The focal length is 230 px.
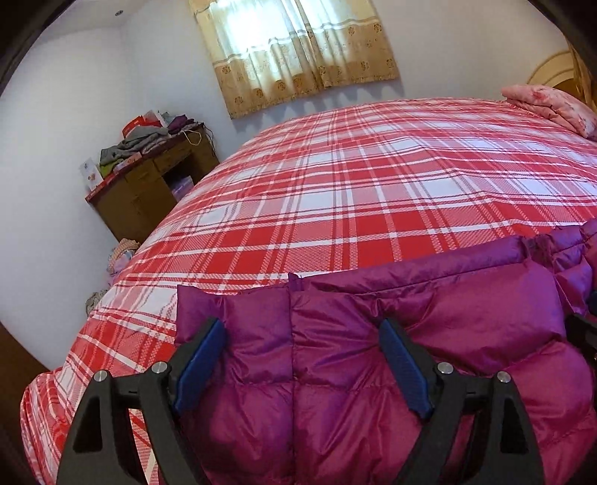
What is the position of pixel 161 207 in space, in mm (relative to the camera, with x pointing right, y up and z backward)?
(-959, 344, -1358)

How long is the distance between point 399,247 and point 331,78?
1.866 meters

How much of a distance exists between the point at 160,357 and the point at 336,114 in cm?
97.8

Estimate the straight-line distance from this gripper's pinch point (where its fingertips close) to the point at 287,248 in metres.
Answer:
0.108

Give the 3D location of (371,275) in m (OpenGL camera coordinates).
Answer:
(0.039, -0.010, -0.120)

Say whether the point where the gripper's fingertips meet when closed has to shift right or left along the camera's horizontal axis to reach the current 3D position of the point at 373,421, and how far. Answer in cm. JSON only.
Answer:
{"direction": "right", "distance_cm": 3.0}

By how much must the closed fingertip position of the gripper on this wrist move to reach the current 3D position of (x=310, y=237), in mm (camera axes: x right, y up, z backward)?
(11, 55, -101)

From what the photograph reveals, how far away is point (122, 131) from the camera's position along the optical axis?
4.603ft

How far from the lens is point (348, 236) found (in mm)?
215

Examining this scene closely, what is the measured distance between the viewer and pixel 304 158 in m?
0.424

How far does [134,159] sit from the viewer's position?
112.1 cm

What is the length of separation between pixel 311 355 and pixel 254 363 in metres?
0.027

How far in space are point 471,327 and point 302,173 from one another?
33.4cm

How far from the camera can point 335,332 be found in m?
0.104

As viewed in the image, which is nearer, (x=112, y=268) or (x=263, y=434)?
(x=263, y=434)

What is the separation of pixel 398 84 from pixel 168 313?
2.102m

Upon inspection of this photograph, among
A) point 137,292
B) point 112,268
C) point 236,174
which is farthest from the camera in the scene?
point 112,268

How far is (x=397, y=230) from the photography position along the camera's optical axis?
20.0cm

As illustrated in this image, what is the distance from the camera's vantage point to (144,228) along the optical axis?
4.206ft

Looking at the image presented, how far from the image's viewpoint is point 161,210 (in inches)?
53.42

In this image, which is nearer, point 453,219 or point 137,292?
point 453,219

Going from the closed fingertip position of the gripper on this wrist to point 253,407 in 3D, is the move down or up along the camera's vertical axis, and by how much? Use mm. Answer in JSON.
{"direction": "down", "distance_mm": 32}

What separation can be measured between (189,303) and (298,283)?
0.206 feet

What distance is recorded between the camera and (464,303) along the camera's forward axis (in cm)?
9.5

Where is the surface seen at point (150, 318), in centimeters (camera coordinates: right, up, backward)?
(-15.8, -6.5, -20.0)

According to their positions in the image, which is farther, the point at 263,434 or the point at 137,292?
the point at 137,292

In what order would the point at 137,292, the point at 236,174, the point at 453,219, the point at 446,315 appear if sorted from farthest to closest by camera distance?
the point at 236,174 > the point at 137,292 > the point at 453,219 > the point at 446,315
